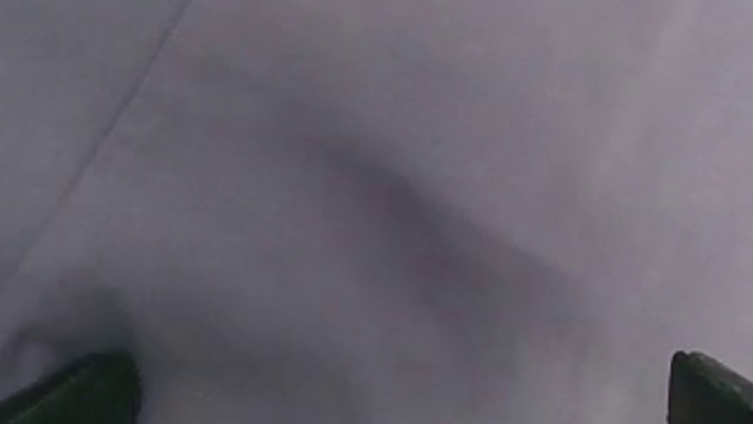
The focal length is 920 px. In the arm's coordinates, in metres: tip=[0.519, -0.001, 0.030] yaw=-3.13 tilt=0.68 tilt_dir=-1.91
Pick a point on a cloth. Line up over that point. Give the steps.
Cloth: pixel (410, 41)
Where the gripper would land: (375, 336)
Error right in the picture ≈ 0.006 m
Error up in the picture ≈ 0.052 m
Picture right, in the arm's axes = (cos(yaw), sin(yaw)) = (cos(-3.13), sin(-3.13)) = (-1.000, -0.012)
Picture up, in the arm's axes = (-sin(yaw), cos(yaw)) = (0.012, -1.000)
Move = error right * picture right + error up * picture up = 0.006 * (-1.000, -0.012) + 0.052 * (0.012, -1.000) = (-0.005, -0.052) m
New position = tip + move = (0.519, -0.001) + (-0.005, -0.052) = (0.514, -0.053) m
Distance to move = sqrt((-0.005)^2 + (-0.052)^2) = 0.052 m
Lined up before moving (within 0.02 m)? 0.052 >= 0.02, so no
